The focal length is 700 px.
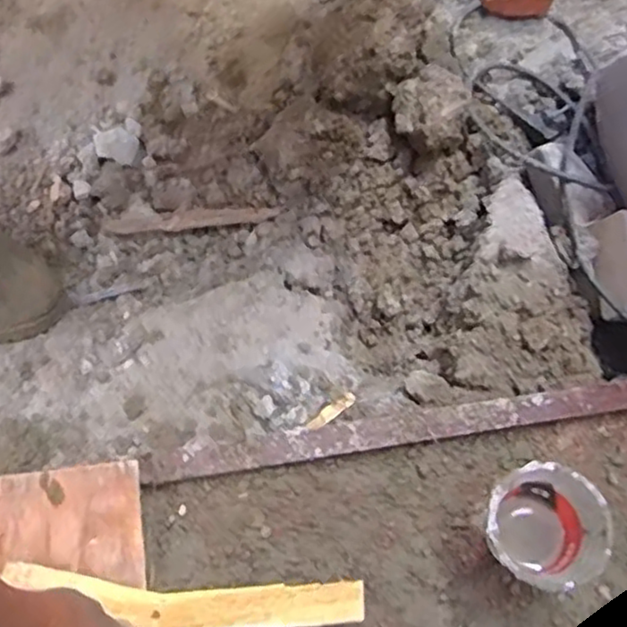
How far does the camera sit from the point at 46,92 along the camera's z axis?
860mm

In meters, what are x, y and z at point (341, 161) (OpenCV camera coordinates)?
(0.032, -0.174, 0.804)

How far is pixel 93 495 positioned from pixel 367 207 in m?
0.44

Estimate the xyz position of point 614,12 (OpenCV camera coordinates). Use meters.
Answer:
(0.373, -0.374, 0.874)

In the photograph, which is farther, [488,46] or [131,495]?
[488,46]

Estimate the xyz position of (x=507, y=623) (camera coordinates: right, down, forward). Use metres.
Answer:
(0.171, 0.273, 0.615)

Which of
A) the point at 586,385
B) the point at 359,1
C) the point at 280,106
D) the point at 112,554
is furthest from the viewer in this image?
the point at 280,106

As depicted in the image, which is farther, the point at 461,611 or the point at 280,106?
the point at 280,106

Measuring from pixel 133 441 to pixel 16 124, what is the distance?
0.43 metres

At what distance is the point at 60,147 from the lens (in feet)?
2.75

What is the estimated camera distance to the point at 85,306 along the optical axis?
2.505 ft

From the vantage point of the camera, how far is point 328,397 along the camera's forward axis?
0.71 metres

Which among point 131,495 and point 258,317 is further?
point 258,317

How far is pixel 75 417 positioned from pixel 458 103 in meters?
0.51

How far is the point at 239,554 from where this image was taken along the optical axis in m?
0.62

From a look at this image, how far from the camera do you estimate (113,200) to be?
81.0 cm

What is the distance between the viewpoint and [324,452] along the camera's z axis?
0.64 m

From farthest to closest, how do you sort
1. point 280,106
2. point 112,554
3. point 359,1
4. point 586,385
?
point 280,106 > point 359,1 > point 586,385 > point 112,554

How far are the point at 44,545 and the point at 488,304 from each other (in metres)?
0.46

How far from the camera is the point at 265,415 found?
2.297ft

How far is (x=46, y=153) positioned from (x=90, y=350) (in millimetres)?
281

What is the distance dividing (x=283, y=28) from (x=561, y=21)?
0.34 metres

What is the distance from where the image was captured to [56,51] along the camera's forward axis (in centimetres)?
87.7
